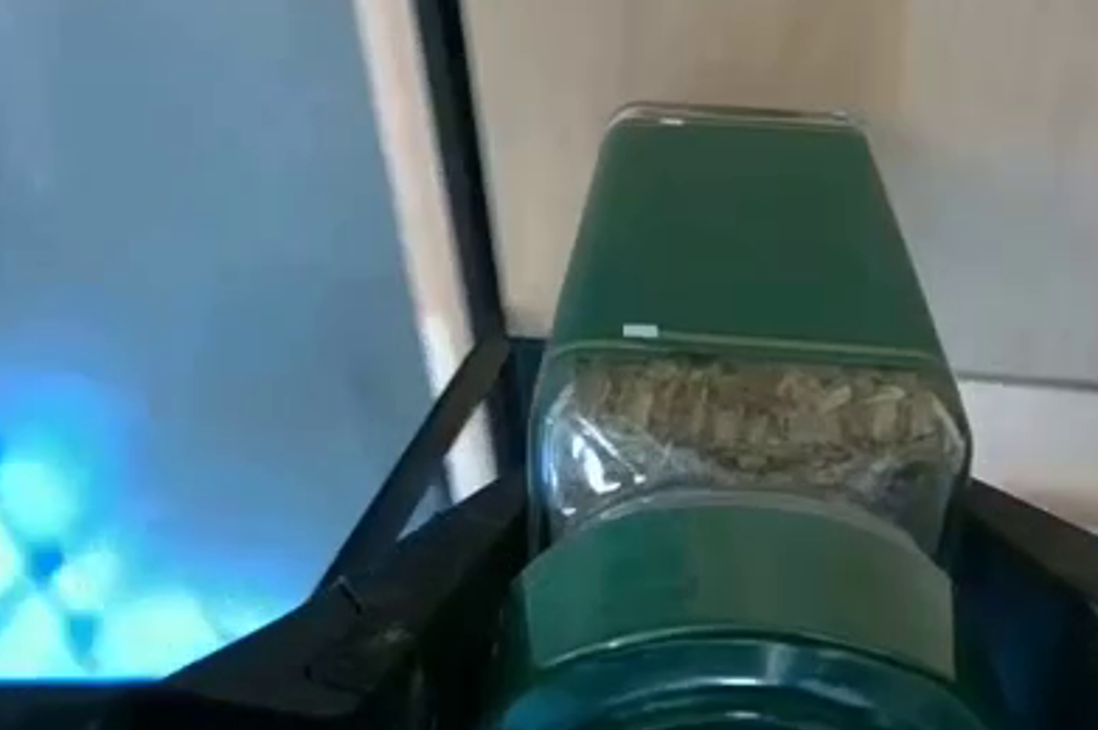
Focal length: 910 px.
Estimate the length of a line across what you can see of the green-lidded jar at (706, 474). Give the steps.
Real size ≈ 4.1 cm
Edge pixels: (532, 474), (964, 474)
Size in the image = 964 - 532 = 432 px
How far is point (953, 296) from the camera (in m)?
0.16
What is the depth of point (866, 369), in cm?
8.5
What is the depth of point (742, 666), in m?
0.06
